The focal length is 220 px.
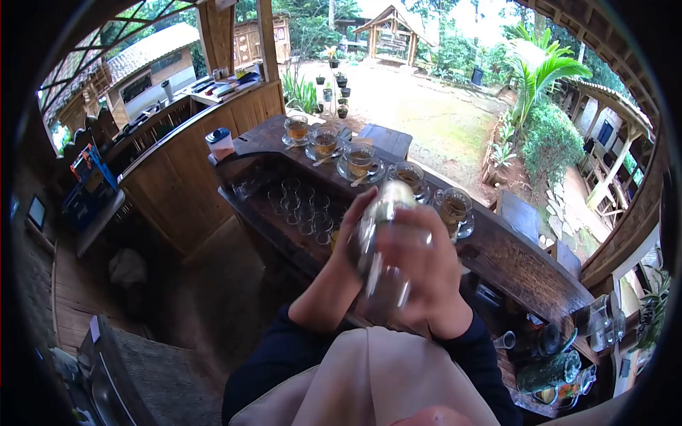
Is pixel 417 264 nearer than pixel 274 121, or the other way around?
pixel 417 264

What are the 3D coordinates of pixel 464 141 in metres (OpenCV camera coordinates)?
(2.038, -1.359, 3.113)

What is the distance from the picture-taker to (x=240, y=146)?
0.71 m

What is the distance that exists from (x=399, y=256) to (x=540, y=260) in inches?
25.27

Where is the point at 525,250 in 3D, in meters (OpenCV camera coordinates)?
(0.545, 0.088, 0.481)

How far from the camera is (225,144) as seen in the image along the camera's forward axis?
2.099ft

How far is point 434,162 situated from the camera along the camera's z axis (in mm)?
2761

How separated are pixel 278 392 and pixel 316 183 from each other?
0.67m

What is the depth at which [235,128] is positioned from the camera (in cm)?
126.4

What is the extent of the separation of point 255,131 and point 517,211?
4.545ft

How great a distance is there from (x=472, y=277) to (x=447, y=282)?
0.53m

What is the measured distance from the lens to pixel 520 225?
869mm

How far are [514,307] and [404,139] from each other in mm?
1098

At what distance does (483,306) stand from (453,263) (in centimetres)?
53.4

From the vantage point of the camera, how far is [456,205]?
51.7 cm

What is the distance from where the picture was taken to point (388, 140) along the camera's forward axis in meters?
1.22

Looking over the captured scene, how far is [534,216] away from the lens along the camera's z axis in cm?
91.6

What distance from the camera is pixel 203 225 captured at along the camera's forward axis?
55.67 inches

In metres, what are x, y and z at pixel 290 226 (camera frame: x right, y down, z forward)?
(-0.169, 0.015, 0.673)
